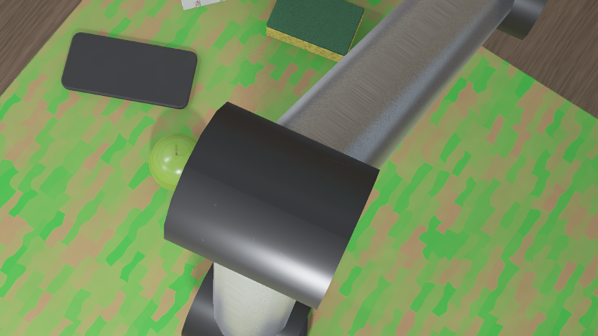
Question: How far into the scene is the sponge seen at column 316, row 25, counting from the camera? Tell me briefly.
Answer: About 40.8in from the camera.

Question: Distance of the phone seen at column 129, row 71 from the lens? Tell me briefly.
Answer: Close to 40.6in.

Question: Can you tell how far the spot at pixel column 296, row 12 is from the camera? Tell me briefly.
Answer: 40.9in or so.

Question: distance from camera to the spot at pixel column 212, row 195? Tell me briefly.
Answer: I'd say 19.3in.

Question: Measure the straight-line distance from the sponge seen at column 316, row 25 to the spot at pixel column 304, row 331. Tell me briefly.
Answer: Straight line: 14.7in.

